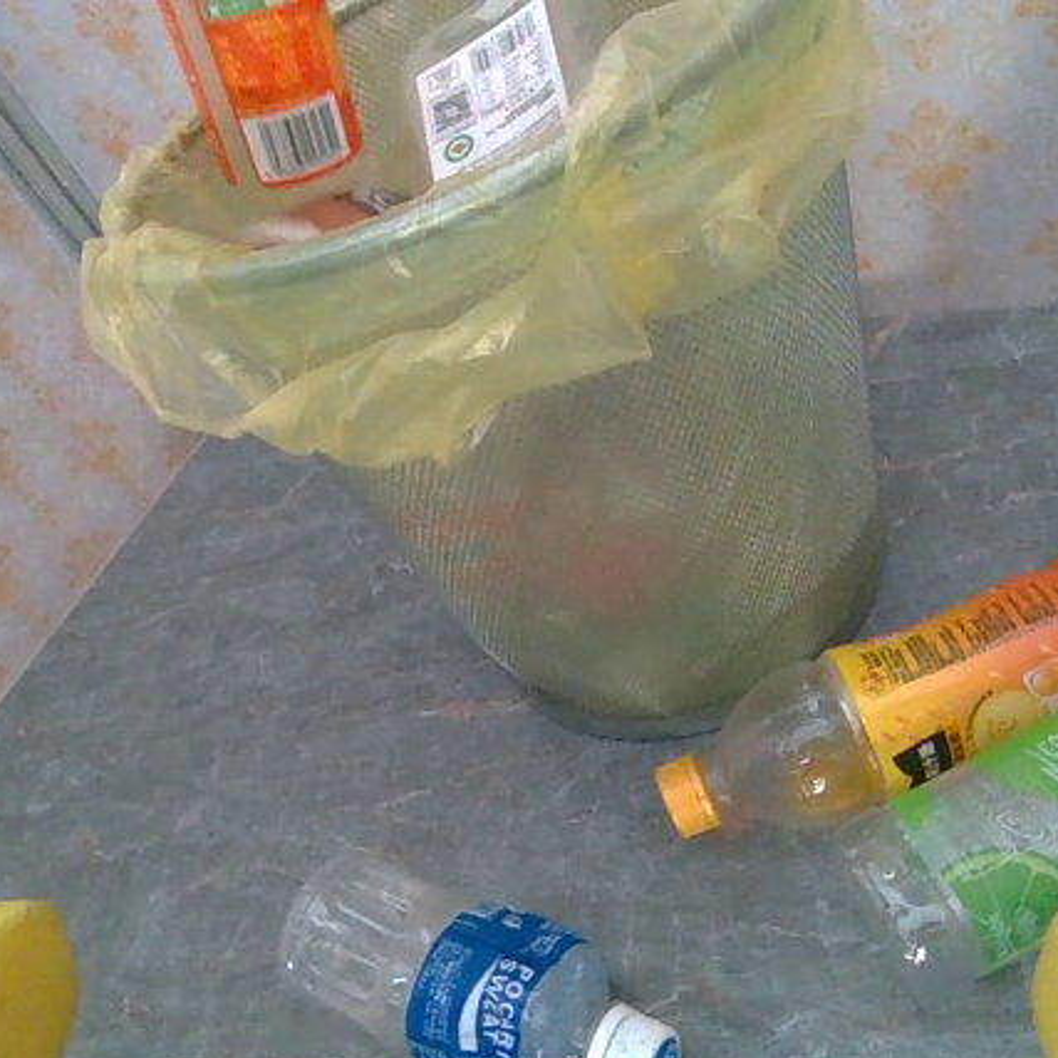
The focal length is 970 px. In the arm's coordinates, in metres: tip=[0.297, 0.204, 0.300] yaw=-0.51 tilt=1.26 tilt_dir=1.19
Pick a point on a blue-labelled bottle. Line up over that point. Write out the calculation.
Blue-labelled bottle: at (481, 989)
Going straight down, the gripper lands: below the image
Gap right in the image ≈ -0.118 m
Gap up in the image ≈ 0.096 m
Image right, in the arm's axes = (cos(yaw), sin(yaw)) = (cos(-0.51), sin(-0.51)) = (0.873, -0.488)
Image up, in the arm's axes = (-sin(yaw), cos(yaw)) = (0.488, 0.873)
Move = gap right · image right + gap up · image up = -0.118 · (0.873, -0.488) + 0.096 · (0.488, 0.873) = (-0.056, 0.141) m
New position = tip + move = (0.297, 0.204) + (-0.056, 0.141) = (0.241, 0.345) m
Length of the move = √((-0.056)² + 0.141²) = 0.152 m
Lined up before moving (within 0.02 m)? 0.152 ≥ 0.02, so no
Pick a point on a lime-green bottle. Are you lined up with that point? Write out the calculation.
Lime-green bottle: at (1051, 846)
Going straight down, the gripper lands: below the image
Gap right in the image ≈ 0.075 m
Gap up in the image ≈ 0.113 m
Image right, in the arm's axes = (cos(yaw), sin(yaw)) = (cos(-0.51), sin(-0.51)) = (0.873, -0.488)
Image up, in the arm's axes = (-sin(yaw), cos(yaw)) = (0.488, 0.873)
Move = gap right · image right + gap up · image up = 0.075 · (0.873, -0.488) + 0.113 · (0.488, 0.873) = (0.121, 0.062) m
New position = tip + move = (0.297, 0.204) + (0.121, 0.062) = (0.418, 0.266) m
Length of the move = √(0.121² + 0.062²) = 0.136 m
Lined up (within 0.02 m)? 0.136 ≥ 0.02, so no
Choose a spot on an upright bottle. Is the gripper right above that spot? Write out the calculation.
Upright bottle: at (266, 85)
Going straight down, the gripper lands: below the image
Gap right in the image ≈ -0.100 m
Gap up in the image ≈ 0.321 m
Image right, in the arm's axes = (cos(yaw), sin(yaw)) = (cos(-0.51), sin(-0.51)) = (0.873, -0.488)
Image up, in the arm's axes = (-sin(yaw), cos(yaw)) = (0.488, 0.873)
Move = gap right · image right + gap up · image up = -0.100 · (0.873, -0.488) + 0.321 · (0.488, 0.873) = (0.069, 0.329) m
New position = tip + move = (0.297, 0.204) + (0.069, 0.329) = (0.366, 0.533) m
Length of the move = √(0.069² + 0.329²) = 0.336 m
Lined up (within 0.02 m)? 0.336 ≥ 0.02, so no
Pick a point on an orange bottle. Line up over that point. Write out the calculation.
Orange bottle: at (962, 695)
Going straight down, the gripper lands: below the image
Gap right in the image ≈ 0.067 m
Gap up in the image ≈ 0.176 m
Image right, in the arm's axes = (cos(yaw), sin(yaw)) = (cos(-0.51), sin(-0.51)) = (0.873, -0.488)
Image up, in the arm's axes = (-sin(yaw), cos(yaw)) = (0.488, 0.873)
Move = gap right · image right + gap up · image up = 0.067 · (0.873, -0.488) + 0.176 · (0.488, 0.873) = (0.144, 0.121) m
New position = tip + move = (0.297, 0.204) + (0.144, 0.121) = (0.441, 0.325) m
Length of the move = √(0.144² + 0.121²) = 0.188 m
Lined up before moving (within 0.02 m)? 0.188 ≥ 0.02, so no
